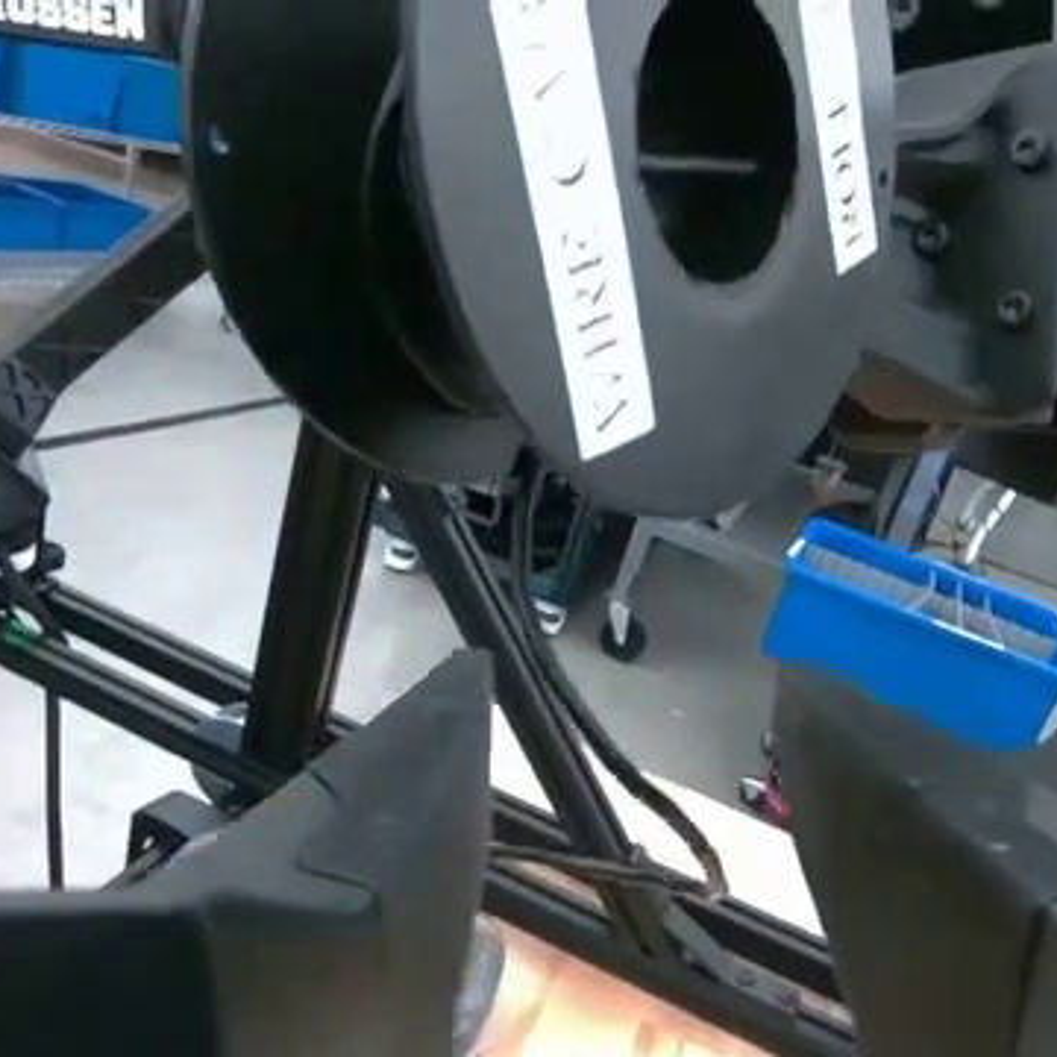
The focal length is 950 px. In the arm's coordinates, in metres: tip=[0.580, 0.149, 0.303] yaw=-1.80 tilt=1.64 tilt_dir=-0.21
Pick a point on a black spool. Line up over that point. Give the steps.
Black spool: at (491, 236)
Spot straight below the gripper: (642, 694)
Gap right in the picture: about -0.027 m
Gap up in the picture: about -0.032 m (measured in the arm's xy plane; from this camera angle, the point appears above the landing spot)
Picture right, in the arm's axes = (cos(yaw), sin(yaw)) = (cos(-1.80), sin(-1.80)) = (-0.227, -0.974)
Picture up, in the arm's axes = (-sin(yaw), cos(yaw)) = (0.974, -0.227)
Move = gap right * picture right + gap up * picture up = -0.027 * (-0.227, -0.974) + (-0.032) * (0.974, -0.227) = (-0.025, 0.034) m
Target = tip + move = (0.580, 0.149) + (-0.025, 0.034) = (0.555, 0.183) m
Distance to move = sqrt((-0.025)^2 + 0.034^2) = 0.042 m
Lined up before the move (within 0.02 m)? 0.042 >= 0.02, so no
